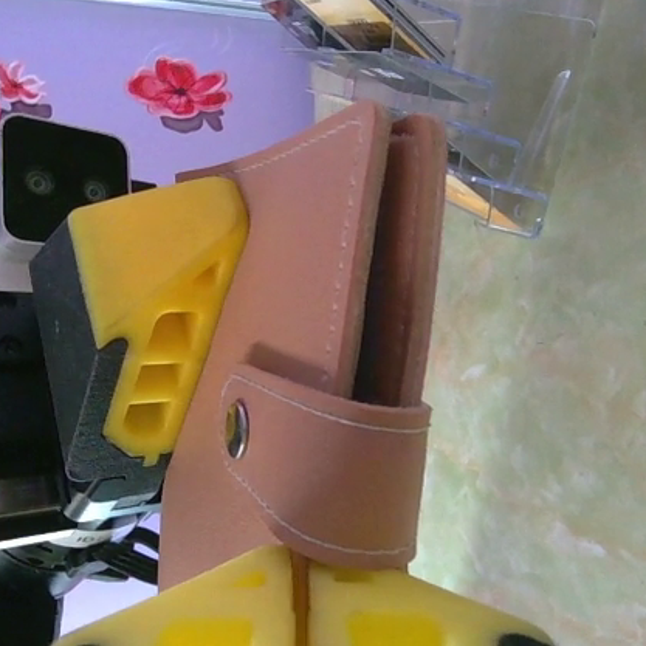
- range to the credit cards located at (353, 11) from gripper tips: 26.9 cm
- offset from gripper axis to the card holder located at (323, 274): 0.3 cm to the right / 4.3 cm up
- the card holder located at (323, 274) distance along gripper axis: 1.7 cm
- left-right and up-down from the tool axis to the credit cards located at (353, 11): 2.9 cm to the right / 9.3 cm up
